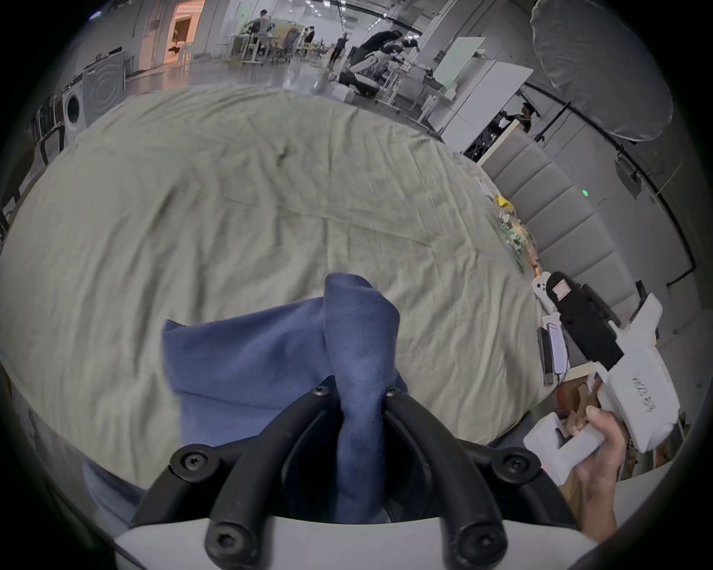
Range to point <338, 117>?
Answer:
That's 54.1 centimetres.
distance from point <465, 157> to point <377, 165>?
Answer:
approx 82.9 centimetres
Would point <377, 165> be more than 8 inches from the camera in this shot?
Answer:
yes
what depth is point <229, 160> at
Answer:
It's roughly 28.8 centimetres from the lens.
